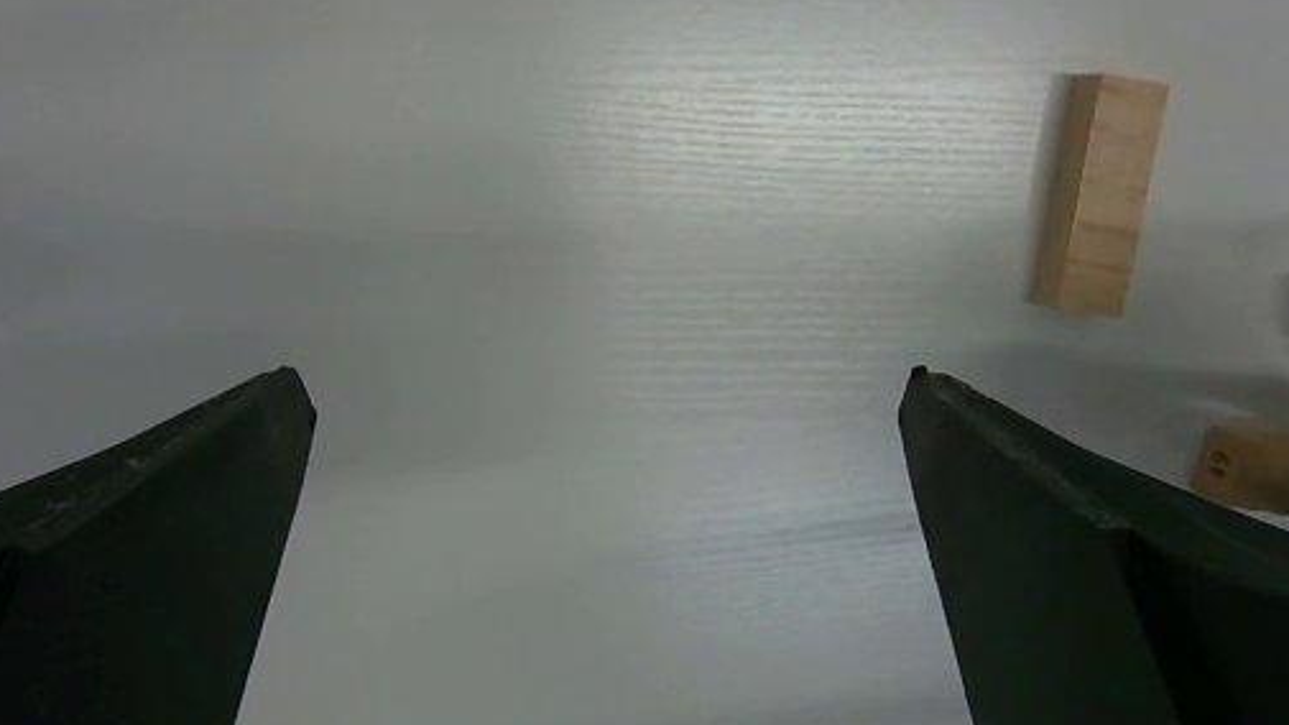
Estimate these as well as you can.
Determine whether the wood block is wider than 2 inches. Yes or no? no
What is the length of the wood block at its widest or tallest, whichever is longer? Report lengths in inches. 2.9
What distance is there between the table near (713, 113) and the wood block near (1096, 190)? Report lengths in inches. 4.9
